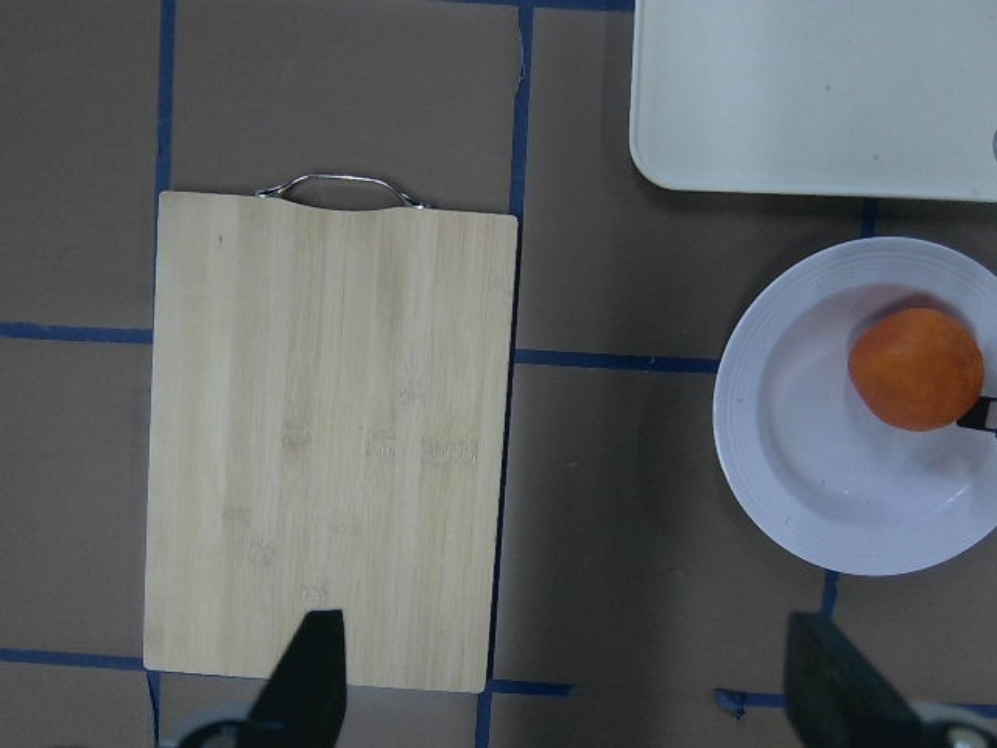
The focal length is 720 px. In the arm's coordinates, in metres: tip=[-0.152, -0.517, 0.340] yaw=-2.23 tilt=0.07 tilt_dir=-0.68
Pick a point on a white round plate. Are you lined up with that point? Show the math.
White round plate: at (860, 494)
Spot straight below the gripper: (524, 439)
Error right in the picture ≈ 0.232 m
Error up in the picture ≈ -0.043 m
Picture right, in the arm's axes = (cos(yaw), sin(yaw)) = (cos(-2.23), sin(-2.23)) = (-0.612, -0.790)
Picture up, in the arm's axes = (-sin(yaw), cos(yaw)) = (0.790, -0.612)
Move = error right × picture right + error up × picture up = 0.232 × (-0.612, -0.790) + (-0.043) × (0.790, -0.612) = (-0.176, -0.157) m
New position = tip + move = (-0.152, -0.517) + (-0.176, -0.157) = (-0.328, -0.674) m
Length of the move = √((-0.176)² + (-0.157)²) = 0.236 m
Lined up (within 0.02 m)? 0.236 ≥ 0.02, so no
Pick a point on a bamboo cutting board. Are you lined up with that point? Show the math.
Bamboo cutting board: at (331, 346)
Spot straight below the gripper: (524, 439)
Error right in the picture ≈ -0.132 m
Error up in the picture ≈ 0.069 m
Picture right, in the arm's axes = (cos(yaw), sin(yaw)) = (cos(-2.23), sin(-2.23)) = (-0.612, -0.790)
Picture up, in the arm's axes = (-sin(yaw), cos(yaw)) = (0.790, -0.612)
Move = error right × picture right + error up × picture up = -0.132 × (-0.612, -0.790) + 0.069 × (0.790, -0.612) = (0.135, 0.062) m
New position = tip + move = (-0.152, -0.517) + (0.135, 0.062) = (-0.017, -0.455) m
Length of the move = √(0.135² + 0.062²) = 0.149 m
Lined up (within 0.02 m)? 0.149 ≥ 0.02, so no
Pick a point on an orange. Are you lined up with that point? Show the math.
Orange: at (915, 365)
Spot straight below the gripper: (524, 439)
Error right in the picture ≈ 0.240 m
Error up in the picture ≈ 0.048 m
Picture right, in the arm's axes = (cos(yaw), sin(yaw)) = (cos(-2.23), sin(-2.23)) = (-0.612, -0.790)
Picture up, in the arm's axes = (-sin(yaw), cos(yaw)) = (0.790, -0.612)
Move = error right × picture right + error up × picture up = 0.240 × (-0.612, -0.790) + 0.048 × (0.790, -0.612) = (-0.109, -0.219) m
New position = tip + move = (-0.152, -0.517) + (-0.109, -0.219) = (-0.261, -0.736) m
Length of the move = √((-0.109)² + (-0.219)²) = 0.245 m
Lined up (within 0.02 m)? 0.245 ≥ 0.02, so no
